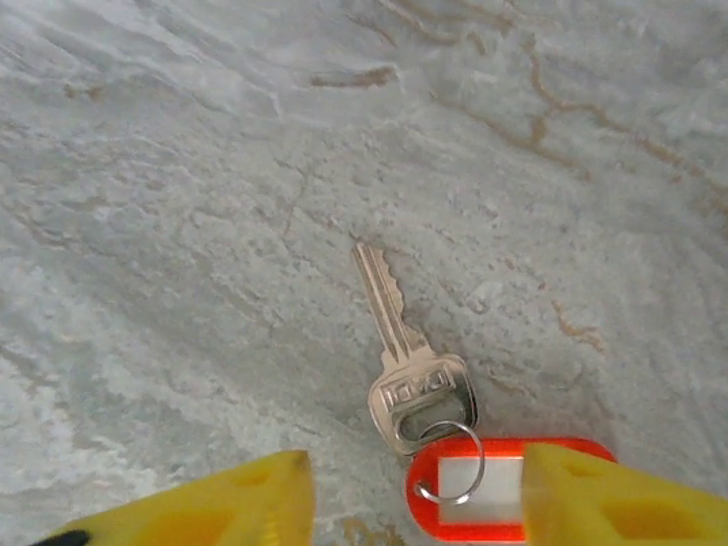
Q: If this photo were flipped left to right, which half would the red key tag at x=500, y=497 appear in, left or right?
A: left
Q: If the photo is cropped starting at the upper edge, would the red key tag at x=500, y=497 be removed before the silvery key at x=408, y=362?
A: no
